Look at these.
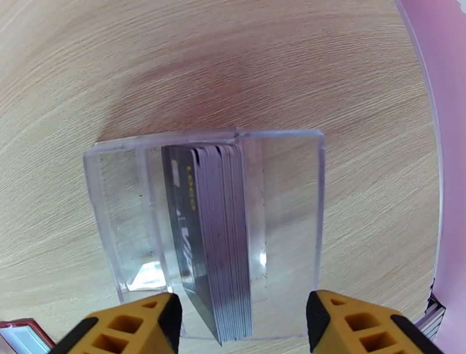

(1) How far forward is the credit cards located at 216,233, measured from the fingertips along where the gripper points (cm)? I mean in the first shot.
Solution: 1.2 cm
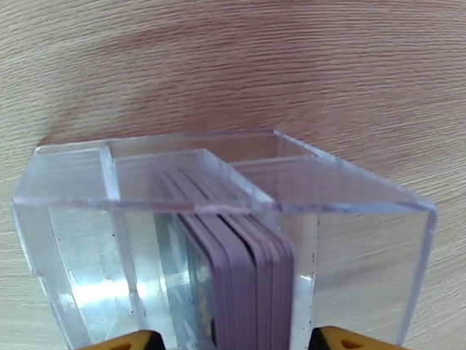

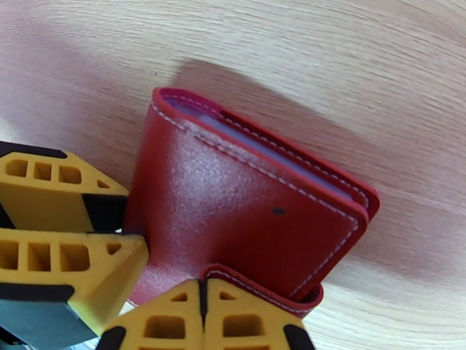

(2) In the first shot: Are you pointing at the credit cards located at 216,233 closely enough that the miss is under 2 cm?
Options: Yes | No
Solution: No
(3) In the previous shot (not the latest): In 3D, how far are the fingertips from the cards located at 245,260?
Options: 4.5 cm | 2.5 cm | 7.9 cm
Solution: 4.5 cm
